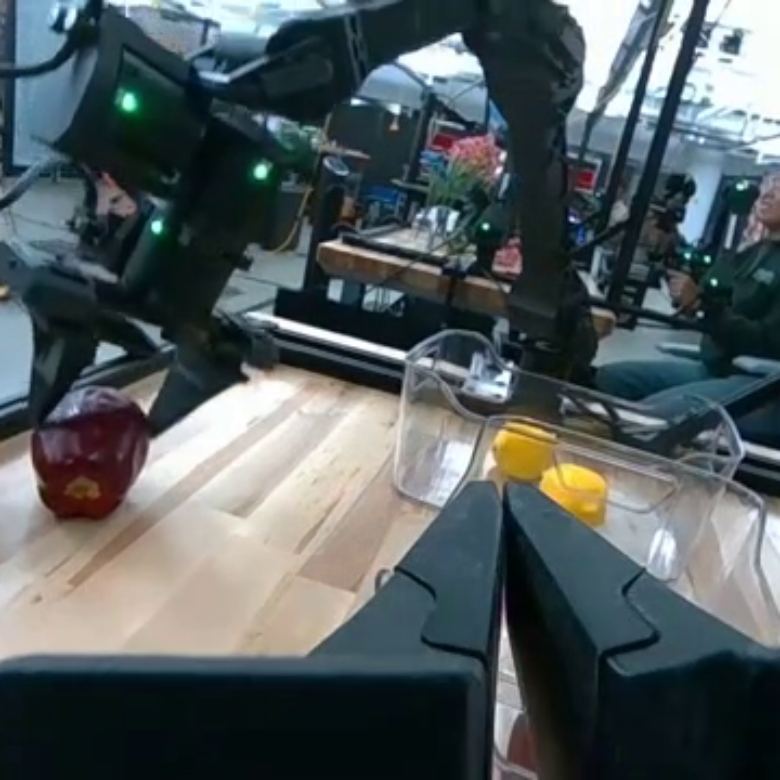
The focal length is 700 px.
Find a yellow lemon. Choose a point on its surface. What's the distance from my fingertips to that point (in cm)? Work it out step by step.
Where the fingertips would meet: at (507, 519), depth: about 11.0 cm
Yellow lemon: at (575, 486), depth: about 54.2 cm
Ahead = object depth - fingertip depth = 54.2 - 11.0 = 43.2 cm
Right of the fingertips: about 9.3 cm
Down from the fingertips: about 5.1 cm
Total distance = sqrt(ahead^2 + right^2 + down^2) = sqrt(43.2^2 + 9.3^2 + 5.1^2) = 44.5 cm
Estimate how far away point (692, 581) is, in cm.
52.4
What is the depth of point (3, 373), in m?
2.686
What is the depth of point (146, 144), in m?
0.355
